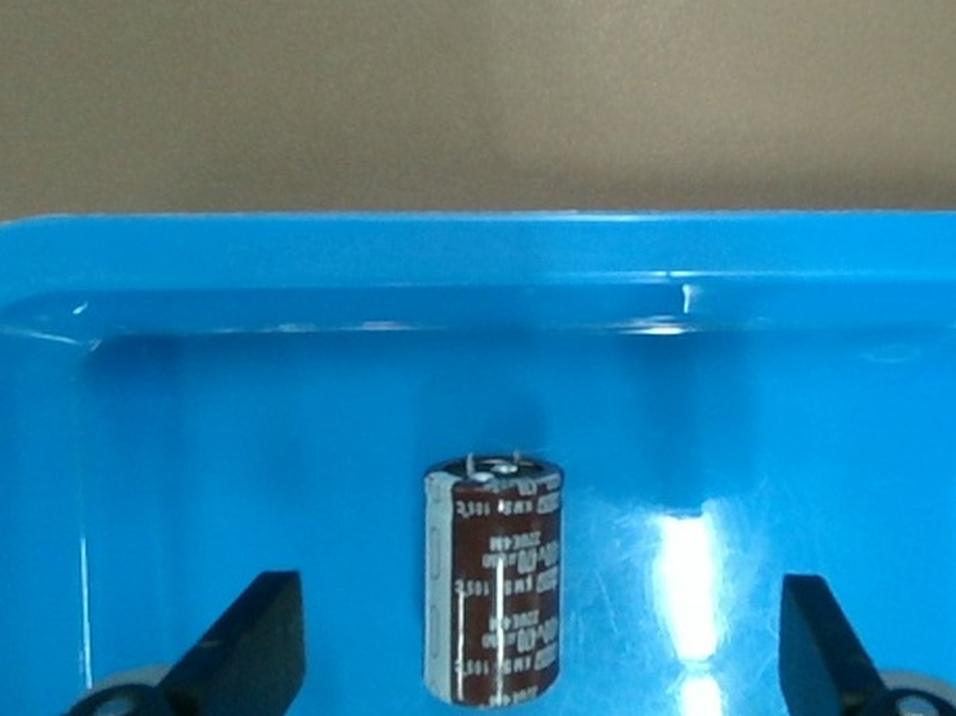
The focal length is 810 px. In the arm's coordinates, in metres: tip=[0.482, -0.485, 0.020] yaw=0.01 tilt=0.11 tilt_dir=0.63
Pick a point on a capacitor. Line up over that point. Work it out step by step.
Capacitor: at (493, 579)
Going straight down, the gripper lands at: (542, 615)
Offset right in the image: about -0.009 m
Offset up in the image: about 0.009 m
Image right, in the arm's axes = (cos(yaw), sin(yaw)) = (cos(0.01), sin(0.01)) = (1.000, 0.010)
Image up, in the arm's axes = (-sin(yaw), cos(yaw)) = (-0.010, 1.000)
Move = offset right * image right + offset up * image up = -0.009 * (1.000, 0.010) + 0.009 * (-0.010, 1.000) = (-0.009, 0.009) m
Target = tip + move = (0.482, -0.485) + (-0.009, 0.009) = (0.473, -0.476) m
Distance to move = sqrt((-0.009)^2 + 0.009^2) = 0.013 m
Lined up already (within 0.02 m)? 0.013 < 0.02, so yes
